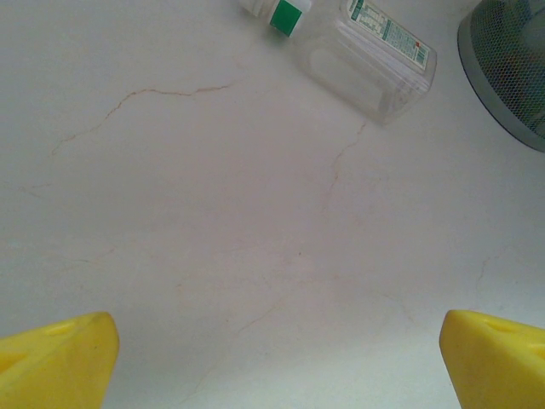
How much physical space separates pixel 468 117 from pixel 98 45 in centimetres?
36.0

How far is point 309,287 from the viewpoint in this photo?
22.6 cm

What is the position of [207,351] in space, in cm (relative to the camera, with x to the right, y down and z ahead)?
(-3.7, 8.3, 18.8)

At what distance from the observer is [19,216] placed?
0.17 meters

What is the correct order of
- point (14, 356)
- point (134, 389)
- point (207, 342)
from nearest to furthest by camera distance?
point (14, 356) < point (134, 389) < point (207, 342)

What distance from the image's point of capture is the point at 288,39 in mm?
291

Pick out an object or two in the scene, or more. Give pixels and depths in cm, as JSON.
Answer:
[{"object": "table", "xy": [214, 214], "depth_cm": 21.6}, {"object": "single bin", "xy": [511, 76], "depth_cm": 35.1}]

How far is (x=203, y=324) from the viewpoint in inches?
7.57

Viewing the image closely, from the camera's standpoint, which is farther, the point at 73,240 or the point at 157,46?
the point at 157,46

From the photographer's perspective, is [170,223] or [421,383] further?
[421,383]

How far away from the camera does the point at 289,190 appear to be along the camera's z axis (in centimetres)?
24.4

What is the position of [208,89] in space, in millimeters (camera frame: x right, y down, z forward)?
(-47, -83, 243)

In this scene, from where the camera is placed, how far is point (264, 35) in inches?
11.12

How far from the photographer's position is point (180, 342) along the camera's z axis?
0.18 m

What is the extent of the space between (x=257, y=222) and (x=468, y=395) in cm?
15.9

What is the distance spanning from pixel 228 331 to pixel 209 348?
0.046 feet

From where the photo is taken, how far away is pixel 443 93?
359 millimetres

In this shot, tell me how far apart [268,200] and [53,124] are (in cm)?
13.9
